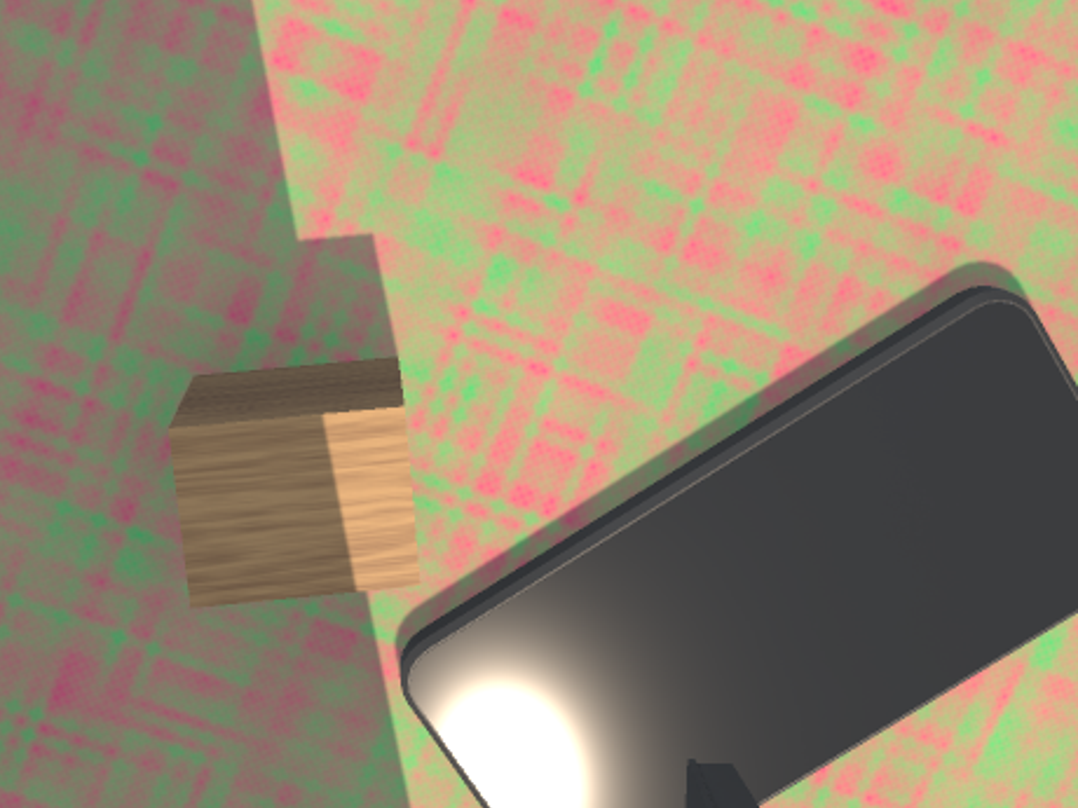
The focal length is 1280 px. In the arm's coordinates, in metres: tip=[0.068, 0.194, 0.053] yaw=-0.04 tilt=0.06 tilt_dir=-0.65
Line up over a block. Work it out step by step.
Block: at (294, 483)
Where the gripper would land: (295, 462)
Offset right in the image ≈ -0.001 m
Offset up in the image ≈ -0.004 m
Image right, in the arm's axes = (cos(yaw), sin(yaw)) = (cos(-0.04), sin(-0.04)) = (0.999, -0.040)
Image up, in the arm's axes = (-sin(yaw), cos(yaw)) = (0.040, 0.999)
Move = offset right × image right + offset up × image up = -0.001 × (0.999, -0.040) + (-0.004) × (0.040, 0.999) = (-0.001, -0.004) m
Goal = tip + move = (0.068, 0.194) + (-0.001, -0.004) = (0.067, 0.190) m
Distance to move = √((-0.001)² + (-0.004)²) = 0.004 m
Already lined up (within 0.02 m)? 0.004 < 0.02, so yes
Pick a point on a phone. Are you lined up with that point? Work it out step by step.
Phone: at (767, 598)
Where the gripper would land: (295, 462)
Offset right in the image ≈ 0.093 m
Offset up in the image ≈ -0.038 m
Image right, in the arm's axes = (cos(yaw), sin(yaw)) = (cos(-0.04), sin(-0.04)) = (0.999, -0.040)
Image up, in the arm's axes = (-sin(yaw), cos(yaw)) = (0.040, 0.999)
Move = offset right × image right + offset up × image up = 0.093 × (0.999, -0.040) + (-0.038) × (0.040, 0.999) = (0.091, -0.042) m
Goal = tip + move = (0.068, 0.194) + (0.091, -0.042) = (0.159, 0.152) m
Distance to move = √(0.091² + (-0.042)²) = 0.100 m
Lined up (within 0.02 m)? 0.100 ≥ 0.02, so no
